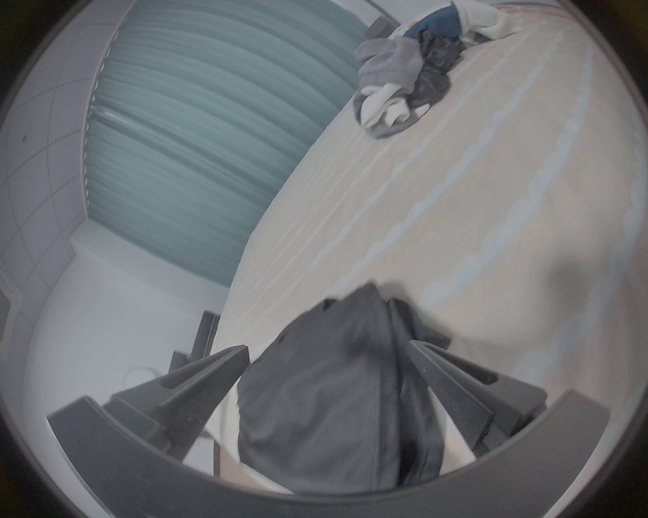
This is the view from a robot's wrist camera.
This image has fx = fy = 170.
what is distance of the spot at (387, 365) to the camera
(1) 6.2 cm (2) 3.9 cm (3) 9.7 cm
(3) 9.7 cm
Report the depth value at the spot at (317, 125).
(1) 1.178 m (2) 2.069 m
(1) 1.178 m
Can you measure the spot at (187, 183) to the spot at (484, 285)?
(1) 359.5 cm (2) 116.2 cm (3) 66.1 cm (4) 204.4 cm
(4) 204.4 cm
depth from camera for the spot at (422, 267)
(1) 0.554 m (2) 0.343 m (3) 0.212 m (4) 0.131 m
(4) 0.131 m
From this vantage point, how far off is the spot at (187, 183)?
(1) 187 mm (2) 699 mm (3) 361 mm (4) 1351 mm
(4) 1351 mm
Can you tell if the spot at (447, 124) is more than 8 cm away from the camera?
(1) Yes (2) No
(1) Yes
